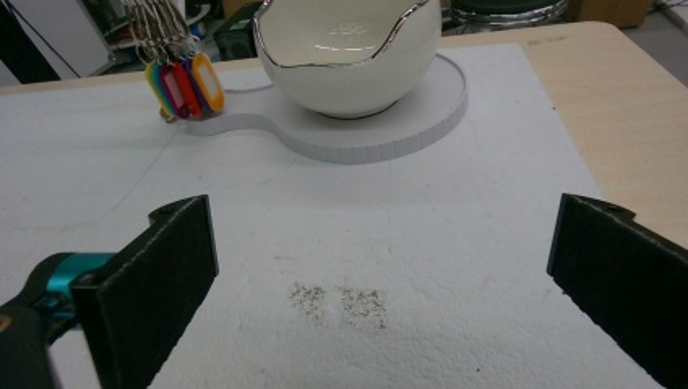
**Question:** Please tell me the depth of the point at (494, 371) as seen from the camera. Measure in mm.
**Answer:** Around 144 millimetres.

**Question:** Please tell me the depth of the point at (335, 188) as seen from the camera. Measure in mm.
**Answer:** Around 240 millimetres.

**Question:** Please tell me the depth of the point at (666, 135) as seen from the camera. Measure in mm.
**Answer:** Around 244 millimetres.

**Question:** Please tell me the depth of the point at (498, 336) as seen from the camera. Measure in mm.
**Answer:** Around 154 millimetres.

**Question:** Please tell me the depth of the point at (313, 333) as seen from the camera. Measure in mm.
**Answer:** Around 168 millimetres.

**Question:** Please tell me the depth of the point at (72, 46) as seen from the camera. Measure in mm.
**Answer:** Around 1936 millimetres.

